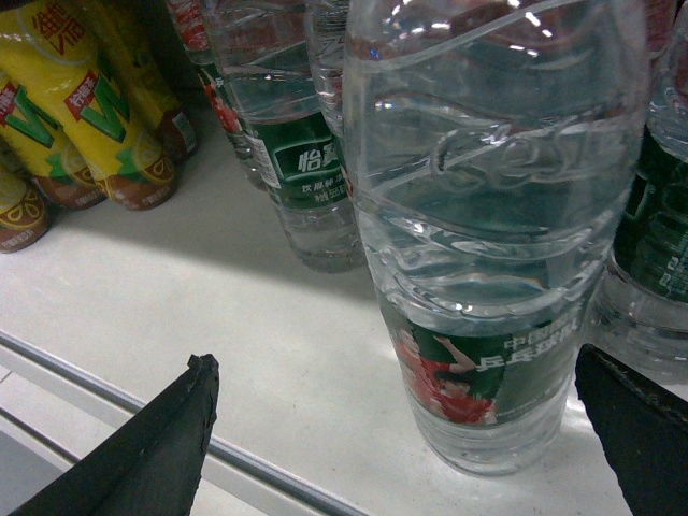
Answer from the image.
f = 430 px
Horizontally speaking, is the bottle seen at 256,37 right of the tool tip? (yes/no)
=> No.
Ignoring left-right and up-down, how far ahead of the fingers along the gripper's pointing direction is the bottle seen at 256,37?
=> 13.7 centimeters in the pointing direction.
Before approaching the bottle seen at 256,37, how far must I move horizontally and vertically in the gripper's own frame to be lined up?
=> Move the gripper 5.2 centimeters to the left and 6.4 centimeters up.
